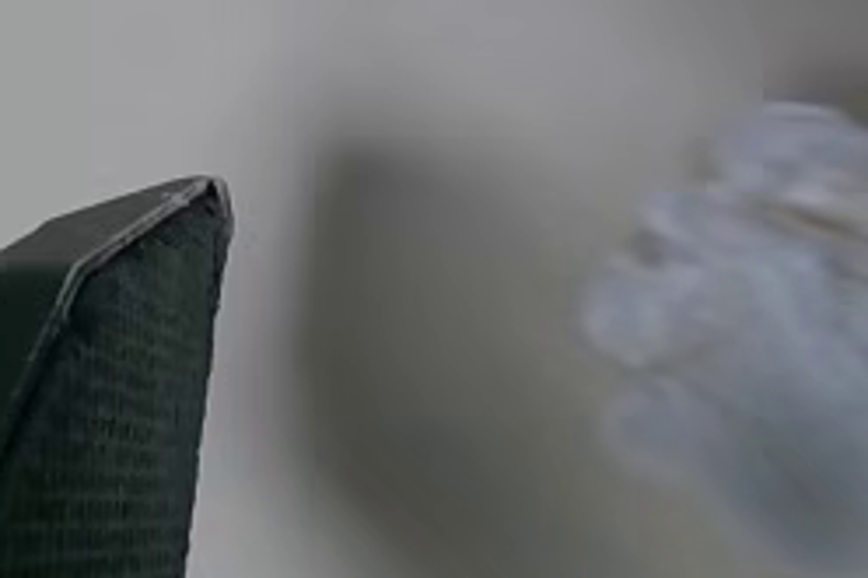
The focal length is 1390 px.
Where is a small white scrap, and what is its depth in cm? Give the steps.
Pixel: (845, 373)
Opposite edges: (809, 577), (856, 124)
Apparent span = √((856 − 809)² + (577 − 124)²) = 455 px
Physical span ≈ 3.8 cm
Distance = focal length × physical span / apparent span = 1390 × 3.8 / 455 = 11.6 cm
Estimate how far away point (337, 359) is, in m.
0.121
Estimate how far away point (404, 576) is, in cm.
11.5
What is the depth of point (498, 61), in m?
0.129
